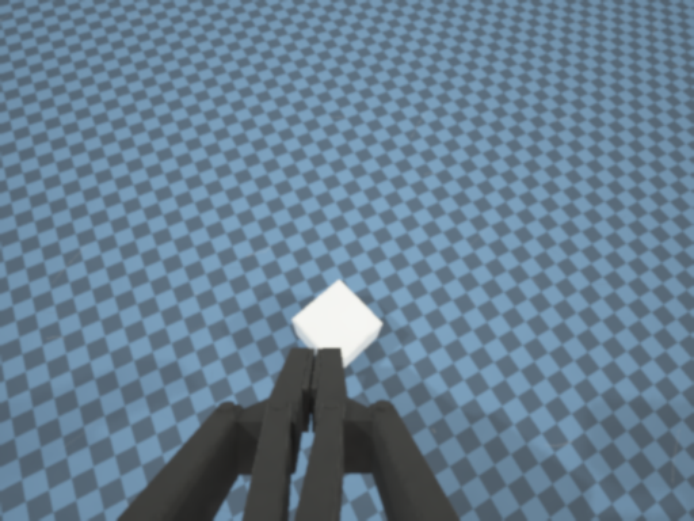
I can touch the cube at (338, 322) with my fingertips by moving 0.9 cm to the right, 0.8 cm up and 3.6 cm forward.
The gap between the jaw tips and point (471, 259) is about 13.7 cm.
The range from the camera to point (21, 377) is 21.5 cm.
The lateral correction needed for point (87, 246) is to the left.
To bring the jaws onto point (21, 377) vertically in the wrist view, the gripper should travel 2.7 cm down.
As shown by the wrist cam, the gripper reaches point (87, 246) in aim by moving up.
